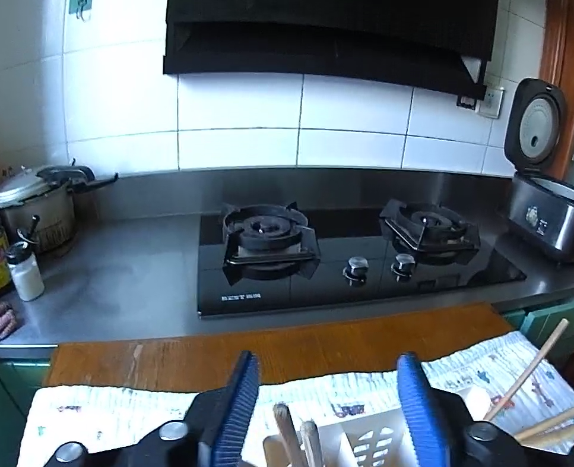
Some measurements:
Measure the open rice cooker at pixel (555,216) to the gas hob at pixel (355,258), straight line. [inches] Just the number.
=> 23.2
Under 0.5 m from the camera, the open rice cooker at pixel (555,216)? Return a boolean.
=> false
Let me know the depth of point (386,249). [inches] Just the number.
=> 33.7
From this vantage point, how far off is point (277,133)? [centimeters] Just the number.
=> 98.7
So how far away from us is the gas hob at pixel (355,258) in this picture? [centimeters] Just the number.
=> 74.4
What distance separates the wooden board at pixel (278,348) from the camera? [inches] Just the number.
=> 20.7
